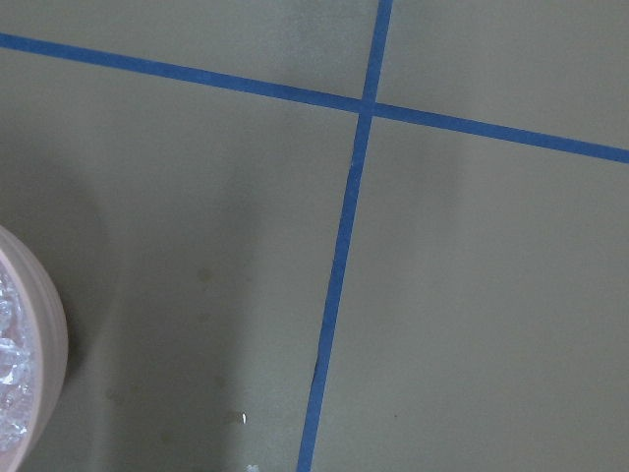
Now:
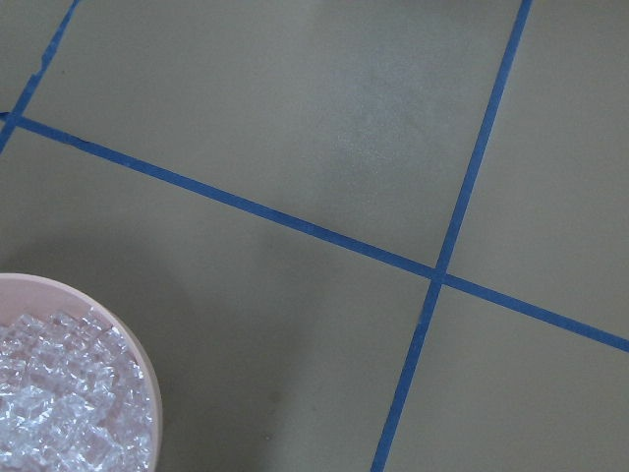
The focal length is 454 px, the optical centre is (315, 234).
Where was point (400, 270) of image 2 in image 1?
[321, 109]
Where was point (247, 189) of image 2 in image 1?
[121, 42]
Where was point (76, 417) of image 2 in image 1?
out of view
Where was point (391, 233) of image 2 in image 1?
[304, 66]
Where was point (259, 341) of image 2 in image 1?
[174, 218]
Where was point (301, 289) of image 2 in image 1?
[210, 151]
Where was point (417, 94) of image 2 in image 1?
out of view
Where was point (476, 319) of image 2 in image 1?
[416, 149]
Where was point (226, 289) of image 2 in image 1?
[122, 166]
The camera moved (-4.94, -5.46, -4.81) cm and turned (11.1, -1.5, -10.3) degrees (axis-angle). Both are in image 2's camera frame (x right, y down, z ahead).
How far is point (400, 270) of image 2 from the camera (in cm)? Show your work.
In image 1: (321, 109)
Lens distortion: small
Without the rotation = (321, 109) rotated by (-11.1, 1.5, 10.3) degrees = (346, 203)
Disparity in y = 203 - 270 = -67 px
Pixels from centre = 203 - 234 = -31 px
Depth = (focal length * move down - pixels from centre * move ahead) / disparity = (454 * (-5.46) - (-31) * (-4.81)) / (-67) = (-2478.84 - 149.11) / (-67) = -2627.95 / (-67) = 39.2 cm
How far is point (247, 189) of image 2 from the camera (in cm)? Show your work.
In image 1: (121, 42)
Lens distortion: small
Without the rotation = (121, 42) rotated by (-11.1, 1.5, 10.3) degrees = (174, 112)
Disparity in y = 112 - 189 = -77 px
Pixels from centre = 112 - 234 = -122 px
Depth = (focal length * move down - pixels from centre * move ahead) / disparity = (454 * (-5.46) - (-122) * (-4.81)) / (-77) = (-2478.84 - 586.82) / (-77) = -3065.66 / (-77) = 39.8 cm
